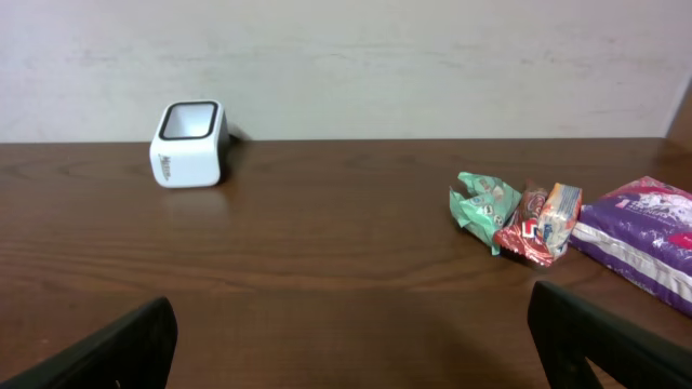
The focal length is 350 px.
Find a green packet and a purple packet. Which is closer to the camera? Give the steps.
Green packet: at (481, 212), depth ≈ 35.5 cm
Purple packet: at (633, 228), depth ≈ 30.9 cm
Comparison: 30.9 < 35.5
Closer to the camera: purple packet
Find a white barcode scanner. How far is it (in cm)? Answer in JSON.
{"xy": [188, 150], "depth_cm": 44.7}
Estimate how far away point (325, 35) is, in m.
0.52
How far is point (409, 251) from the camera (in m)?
0.36
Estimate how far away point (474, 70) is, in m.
0.55
